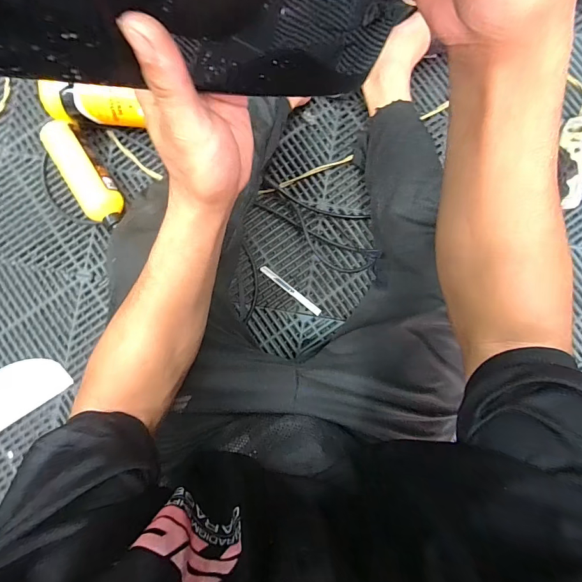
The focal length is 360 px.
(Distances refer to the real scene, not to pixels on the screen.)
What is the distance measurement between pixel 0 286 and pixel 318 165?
605mm

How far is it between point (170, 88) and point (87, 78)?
0.043 metres

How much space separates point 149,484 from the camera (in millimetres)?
281

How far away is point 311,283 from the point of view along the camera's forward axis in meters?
0.639

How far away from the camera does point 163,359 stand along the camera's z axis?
0.313m

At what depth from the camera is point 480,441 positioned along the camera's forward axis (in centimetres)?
25.6

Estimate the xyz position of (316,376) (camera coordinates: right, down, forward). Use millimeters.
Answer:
(33, 114, 477)

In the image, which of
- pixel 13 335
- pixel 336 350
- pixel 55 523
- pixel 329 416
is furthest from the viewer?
pixel 13 335

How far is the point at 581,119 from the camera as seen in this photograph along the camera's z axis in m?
0.600

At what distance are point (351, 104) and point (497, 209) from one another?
0.515 m

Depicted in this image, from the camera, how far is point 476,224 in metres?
0.245

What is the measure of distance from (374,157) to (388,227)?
0.127m

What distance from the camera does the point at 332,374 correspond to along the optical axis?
481mm

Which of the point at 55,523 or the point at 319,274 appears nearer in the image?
the point at 55,523

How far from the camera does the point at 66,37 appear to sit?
0.156 m

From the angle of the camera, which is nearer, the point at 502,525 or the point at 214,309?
the point at 502,525

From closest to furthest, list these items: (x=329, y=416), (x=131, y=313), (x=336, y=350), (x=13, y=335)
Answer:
(x=131, y=313)
(x=329, y=416)
(x=336, y=350)
(x=13, y=335)

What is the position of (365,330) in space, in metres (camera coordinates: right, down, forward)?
(0.103, 0.054, 0.498)

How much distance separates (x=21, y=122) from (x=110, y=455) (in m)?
0.683

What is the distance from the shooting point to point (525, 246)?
0.241m

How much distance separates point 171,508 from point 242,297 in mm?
399

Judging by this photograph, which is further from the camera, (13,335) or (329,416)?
(13,335)

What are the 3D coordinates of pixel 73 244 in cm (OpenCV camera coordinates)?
(-38.6, -8.3, 64.0)
